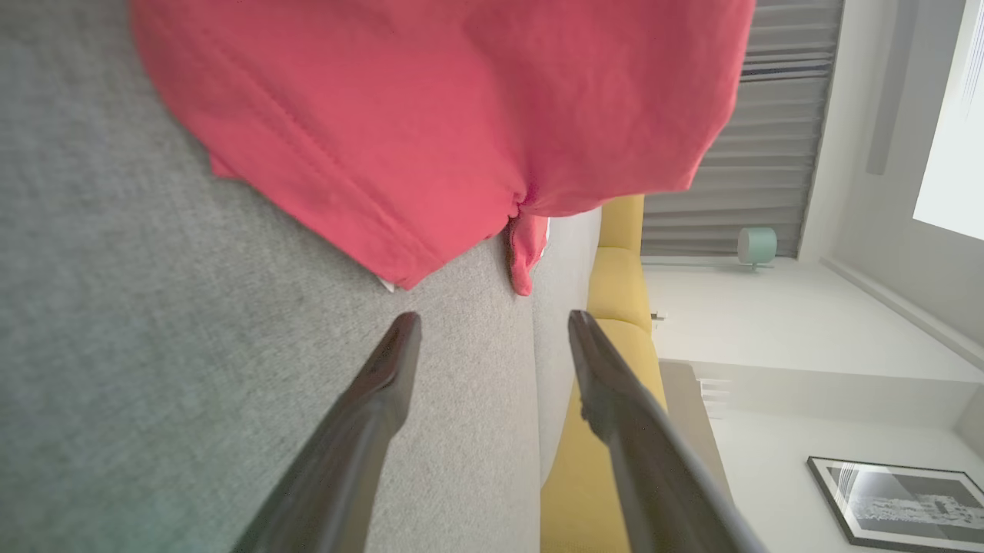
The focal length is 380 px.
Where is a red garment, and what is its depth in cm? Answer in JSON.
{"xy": [421, 120], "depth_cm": 11.1}
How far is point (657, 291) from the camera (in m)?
2.812
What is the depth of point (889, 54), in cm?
248.4
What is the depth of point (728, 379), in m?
1.894
